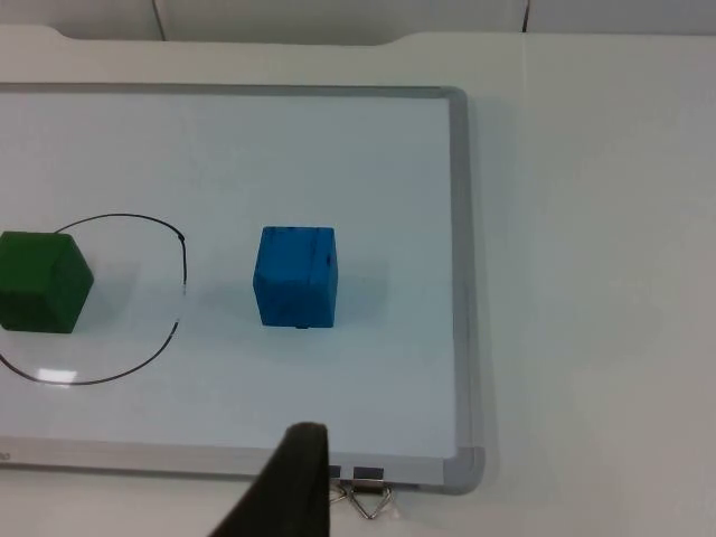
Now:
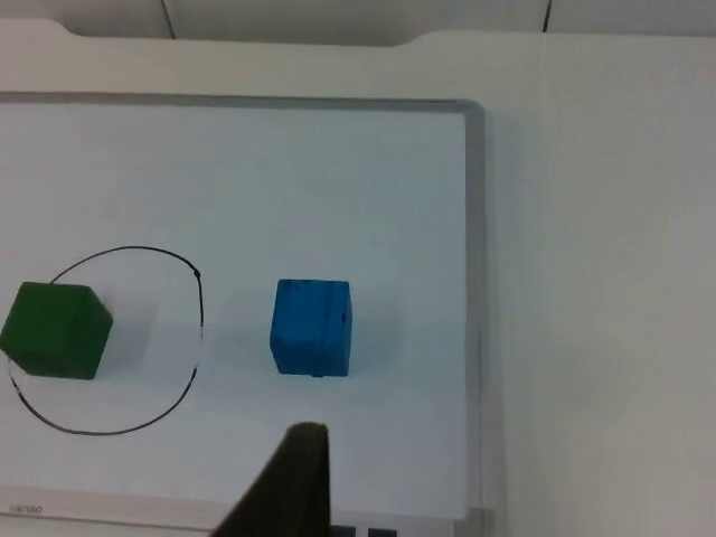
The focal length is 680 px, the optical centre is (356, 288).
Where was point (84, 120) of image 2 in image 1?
[73, 105]
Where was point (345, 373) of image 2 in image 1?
[330, 323]
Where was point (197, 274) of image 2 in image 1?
[181, 238]
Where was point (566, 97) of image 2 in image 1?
[546, 85]
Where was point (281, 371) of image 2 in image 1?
[264, 323]
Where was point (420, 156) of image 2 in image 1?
[405, 134]
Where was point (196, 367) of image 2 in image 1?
[177, 321]
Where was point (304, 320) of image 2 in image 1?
[289, 262]
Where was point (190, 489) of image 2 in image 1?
[168, 435]
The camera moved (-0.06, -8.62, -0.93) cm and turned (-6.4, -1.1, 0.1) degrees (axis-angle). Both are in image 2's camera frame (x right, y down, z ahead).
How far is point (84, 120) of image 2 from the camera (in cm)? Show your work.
Match in image 1: (73, 105)
Lens distortion: small
Corrected for the turn = (73, 105) rotated by (6.4, 1.1, -0.1) degrees = (78, 23)
Parallax in y = 23 - 120 = -97 px
Pixels from centre = 23 - 288 = -265 px
Depth = (focal length * move down - pixels from centre * move ahead) / parallax = (680 * (-8.62) - (-265) * (-0.93)) / (-97) = (-5861.6 - 246.45) / (-97) = -6108.05 / (-97) = 63.0 cm
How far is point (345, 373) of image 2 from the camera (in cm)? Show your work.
Match in image 1: (330, 323)
Lens distortion: small
Corrected for the turn = (330, 323) rotated by (6.4, 1.1, -0.1) degrees = (343, 247)
Parallax in y = 247 - 373 = -126 px
Pixels from centre = 247 - 288 = -41 px
Depth = (focal length * move down - pixels from centre * move ahead) / parallax = (680 * (-8.62) - (-41) * (-0.93)) / (-126) = (-5861.6 - 38.13) / (-126) = -5899.73 / (-126) = 46.8 cm
